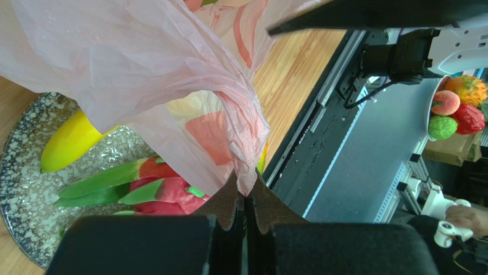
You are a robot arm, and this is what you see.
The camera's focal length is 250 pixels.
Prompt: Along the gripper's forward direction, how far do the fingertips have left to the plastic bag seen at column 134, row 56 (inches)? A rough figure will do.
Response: 2

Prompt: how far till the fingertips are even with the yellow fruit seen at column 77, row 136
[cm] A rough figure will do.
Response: 6

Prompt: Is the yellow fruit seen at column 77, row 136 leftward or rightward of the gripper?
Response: left

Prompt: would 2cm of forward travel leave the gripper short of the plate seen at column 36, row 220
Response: No

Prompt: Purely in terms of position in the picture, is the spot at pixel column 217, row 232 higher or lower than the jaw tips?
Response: Lower

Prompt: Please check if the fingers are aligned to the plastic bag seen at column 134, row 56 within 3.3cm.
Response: No

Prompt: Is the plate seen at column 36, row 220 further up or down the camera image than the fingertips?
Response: Down

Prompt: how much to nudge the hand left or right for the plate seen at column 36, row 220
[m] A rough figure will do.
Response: 0.20 to the left

